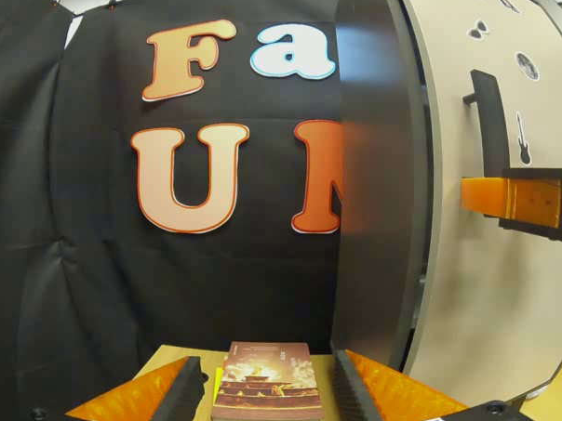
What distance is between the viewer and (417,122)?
27.5cm

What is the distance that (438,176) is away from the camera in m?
0.274

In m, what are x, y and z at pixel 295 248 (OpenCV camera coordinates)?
(0.038, 0.112, 0.778)

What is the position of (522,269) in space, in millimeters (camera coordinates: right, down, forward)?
(300, 76, 275)

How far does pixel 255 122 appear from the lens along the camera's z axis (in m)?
0.782

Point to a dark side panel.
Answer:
(377, 165)

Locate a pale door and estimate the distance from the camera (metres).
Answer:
[507, 286], 0.277 metres

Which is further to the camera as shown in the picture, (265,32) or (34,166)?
(265,32)

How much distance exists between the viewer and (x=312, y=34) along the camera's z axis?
31.22 inches

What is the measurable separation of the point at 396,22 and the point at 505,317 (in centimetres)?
43.0

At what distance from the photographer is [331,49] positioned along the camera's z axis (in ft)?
2.583

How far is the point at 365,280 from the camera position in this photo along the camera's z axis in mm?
436

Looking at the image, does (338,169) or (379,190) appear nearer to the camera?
(379,190)

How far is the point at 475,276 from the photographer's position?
0.909 feet

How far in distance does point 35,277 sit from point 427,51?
97.7 cm

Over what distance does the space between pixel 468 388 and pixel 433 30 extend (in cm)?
54.0

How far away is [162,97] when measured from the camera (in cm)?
77.4

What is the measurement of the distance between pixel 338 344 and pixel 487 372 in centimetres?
33.9

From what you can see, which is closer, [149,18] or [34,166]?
[34,166]
